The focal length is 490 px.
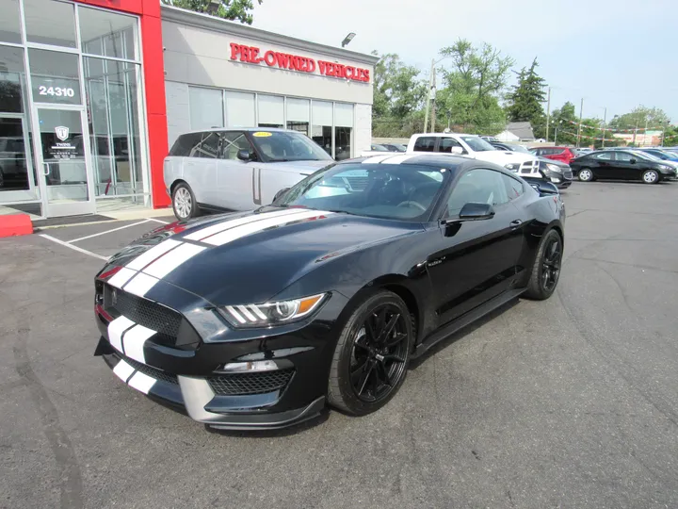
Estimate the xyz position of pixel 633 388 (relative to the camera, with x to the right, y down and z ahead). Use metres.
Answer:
(1.98, 0.90, 3.28)

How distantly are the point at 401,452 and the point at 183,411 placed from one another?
1.15 meters

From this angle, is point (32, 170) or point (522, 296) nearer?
point (522, 296)

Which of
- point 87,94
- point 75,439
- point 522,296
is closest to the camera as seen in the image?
point 75,439

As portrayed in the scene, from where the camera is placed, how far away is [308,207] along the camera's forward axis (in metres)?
3.96

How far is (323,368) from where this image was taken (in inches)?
100

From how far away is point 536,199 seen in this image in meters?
4.97

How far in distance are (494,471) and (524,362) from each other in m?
1.43

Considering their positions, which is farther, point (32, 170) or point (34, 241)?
point (32, 170)

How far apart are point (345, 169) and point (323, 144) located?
1417 cm

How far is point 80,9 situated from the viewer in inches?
408

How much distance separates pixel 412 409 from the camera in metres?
3.01

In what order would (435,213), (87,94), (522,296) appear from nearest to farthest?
(435,213) < (522,296) < (87,94)

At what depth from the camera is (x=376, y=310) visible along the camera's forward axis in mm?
2793

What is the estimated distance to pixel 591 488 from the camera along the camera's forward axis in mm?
2307

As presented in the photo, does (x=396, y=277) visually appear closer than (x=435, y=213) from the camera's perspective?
Yes

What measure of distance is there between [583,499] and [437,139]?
13.6m

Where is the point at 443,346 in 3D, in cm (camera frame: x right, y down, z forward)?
(85, 74, 393)

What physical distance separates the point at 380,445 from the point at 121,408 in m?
1.58

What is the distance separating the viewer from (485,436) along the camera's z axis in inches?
107

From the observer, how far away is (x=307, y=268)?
262 cm

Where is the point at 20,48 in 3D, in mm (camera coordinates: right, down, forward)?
(-6722, -4339, 10289)

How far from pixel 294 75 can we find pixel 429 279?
1493cm
